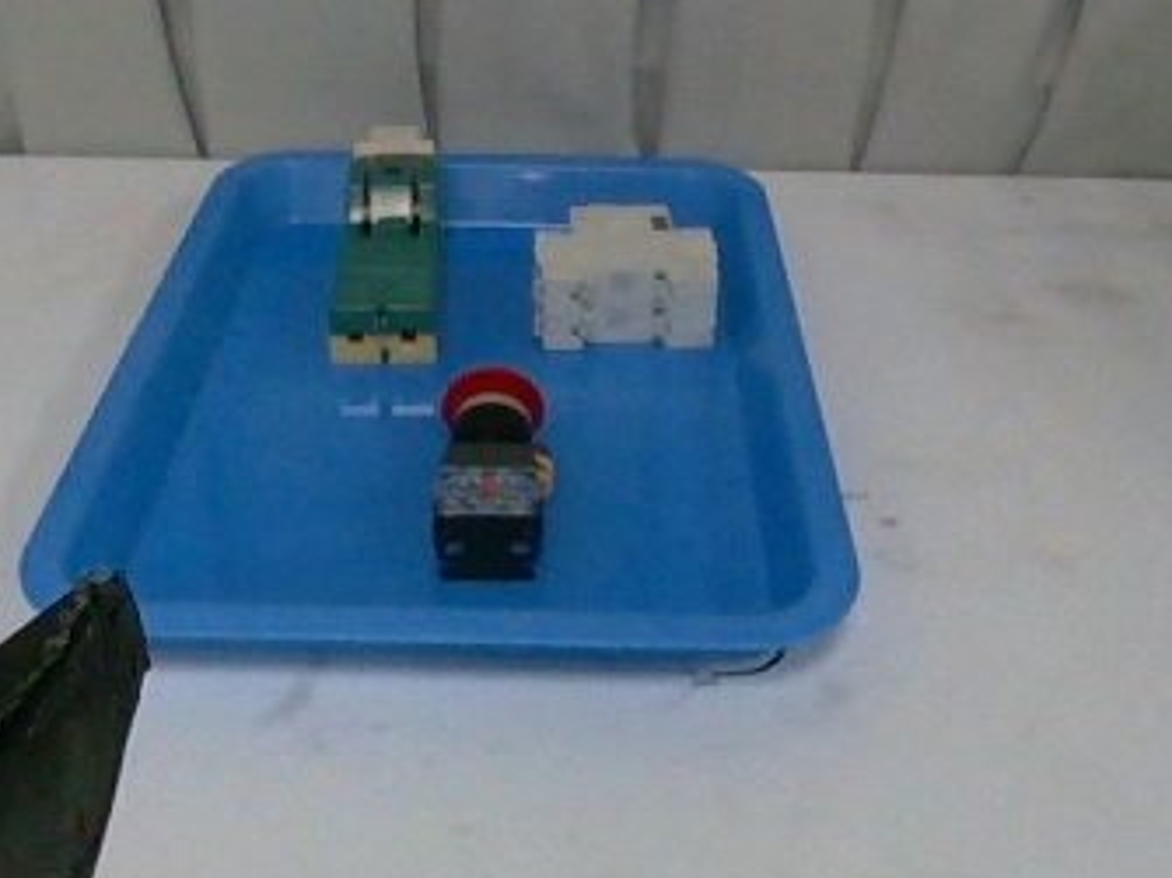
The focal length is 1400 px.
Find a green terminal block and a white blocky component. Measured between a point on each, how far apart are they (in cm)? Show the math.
Green terminal block: at (393, 229), depth ≈ 62.1 cm
White blocky component: at (624, 278), depth ≈ 58.6 cm
Offset in the image plane ≈ 10.3 cm
Depth offset = 62.1 − 58.6 = 3.5 cm
Distance = √(offset in the image plane² + depth offset²) = √(10.3² + 3.5²) = 10.9 cm
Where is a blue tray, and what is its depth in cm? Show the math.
Pixel: (253, 480)
Edges: (107, 394), (817, 413)
Size in pixels = √((817 − 107)² + (413 − 394)²) = 710 px
Actual size ≈ 26.3 cm
Depth = focal length × actual size ÷ size in pixels = 1400 × 26.3 ÷ 710 = 51.9 cm
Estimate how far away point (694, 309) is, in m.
0.596
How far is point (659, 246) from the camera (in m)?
0.601
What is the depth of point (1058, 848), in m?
0.388
